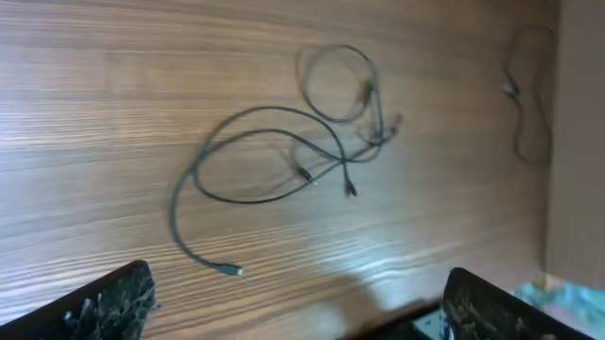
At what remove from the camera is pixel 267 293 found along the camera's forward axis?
44.5cm

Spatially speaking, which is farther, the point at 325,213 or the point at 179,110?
the point at 325,213

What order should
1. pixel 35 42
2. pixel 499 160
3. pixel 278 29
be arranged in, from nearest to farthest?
pixel 35 42 → pixel 278 29 → pixel 499 160

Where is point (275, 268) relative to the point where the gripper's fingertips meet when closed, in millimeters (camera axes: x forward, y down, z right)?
(351, 109, -39)

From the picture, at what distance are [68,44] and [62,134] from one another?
93 millimetres

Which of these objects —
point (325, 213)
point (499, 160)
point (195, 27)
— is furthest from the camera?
point (499, 160)

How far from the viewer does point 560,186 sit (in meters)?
0.772

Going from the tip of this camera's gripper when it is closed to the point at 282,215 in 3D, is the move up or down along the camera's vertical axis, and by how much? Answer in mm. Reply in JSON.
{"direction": "down", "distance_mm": 31}

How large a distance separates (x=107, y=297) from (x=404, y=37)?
557mm

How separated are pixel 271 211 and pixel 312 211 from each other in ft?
0.217

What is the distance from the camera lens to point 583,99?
71.6 centimetres

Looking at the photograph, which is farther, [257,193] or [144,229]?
[257,193]

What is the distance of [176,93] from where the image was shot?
36.4 centimetres

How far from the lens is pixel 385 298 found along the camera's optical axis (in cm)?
55.5

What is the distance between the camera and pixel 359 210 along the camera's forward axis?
0.508m

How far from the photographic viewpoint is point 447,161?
1.957 feet

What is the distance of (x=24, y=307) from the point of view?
1.037 feet

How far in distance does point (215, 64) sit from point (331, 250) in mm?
321

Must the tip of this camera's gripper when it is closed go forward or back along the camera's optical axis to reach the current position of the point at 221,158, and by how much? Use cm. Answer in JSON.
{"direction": "forward", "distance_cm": 30.1}

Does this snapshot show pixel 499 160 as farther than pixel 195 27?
Yes

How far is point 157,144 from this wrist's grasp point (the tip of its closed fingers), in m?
0.322

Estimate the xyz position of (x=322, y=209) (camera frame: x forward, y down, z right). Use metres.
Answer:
(0.474, 0.059, 0.030)

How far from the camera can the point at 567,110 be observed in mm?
744

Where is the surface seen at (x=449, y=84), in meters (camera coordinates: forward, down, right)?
(0.578, -0.164, 0.278)

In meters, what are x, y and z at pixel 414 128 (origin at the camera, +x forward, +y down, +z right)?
(0.548, -0.075, 0.200)

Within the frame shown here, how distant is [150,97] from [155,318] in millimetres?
269

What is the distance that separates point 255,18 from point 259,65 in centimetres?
6.0
